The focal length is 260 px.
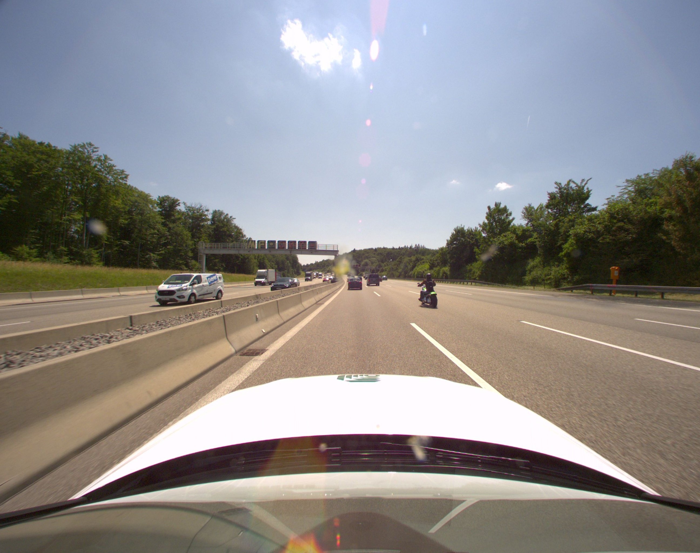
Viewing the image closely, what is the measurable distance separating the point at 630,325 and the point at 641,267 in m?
20.9

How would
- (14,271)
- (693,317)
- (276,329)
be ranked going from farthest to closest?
(14,271)
(693,317)
(276,329)

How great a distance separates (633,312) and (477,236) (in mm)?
51717

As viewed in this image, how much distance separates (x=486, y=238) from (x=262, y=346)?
4881 cm

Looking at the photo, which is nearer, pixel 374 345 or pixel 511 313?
pixel 374 345

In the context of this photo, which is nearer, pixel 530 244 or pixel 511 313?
pixel 511 313

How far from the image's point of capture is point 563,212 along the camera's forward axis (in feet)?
113

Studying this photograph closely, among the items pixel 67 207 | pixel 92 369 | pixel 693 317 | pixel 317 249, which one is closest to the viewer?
pixel 92 369

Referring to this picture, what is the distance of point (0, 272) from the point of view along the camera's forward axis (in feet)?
75.1

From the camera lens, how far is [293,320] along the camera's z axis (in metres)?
9.56

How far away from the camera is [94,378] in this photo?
2.66 metres

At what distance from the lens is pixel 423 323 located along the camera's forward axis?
8.39m

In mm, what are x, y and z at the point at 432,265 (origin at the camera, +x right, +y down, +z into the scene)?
(23073, -2744, 77656)

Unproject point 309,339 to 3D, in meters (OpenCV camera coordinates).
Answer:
(-1.11, 1.56, 6.40)

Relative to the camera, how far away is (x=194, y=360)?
161 inches

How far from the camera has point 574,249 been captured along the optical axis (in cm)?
2681

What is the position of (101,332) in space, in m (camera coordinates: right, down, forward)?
(-4.50, 1.01, 4.65)

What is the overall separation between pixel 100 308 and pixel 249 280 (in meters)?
58.7

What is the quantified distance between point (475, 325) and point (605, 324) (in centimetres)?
368

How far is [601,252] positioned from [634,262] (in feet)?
13.4

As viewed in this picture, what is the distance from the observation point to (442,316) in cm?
961

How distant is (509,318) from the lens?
8929mm

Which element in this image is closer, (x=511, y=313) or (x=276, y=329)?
(x=276, y=329)
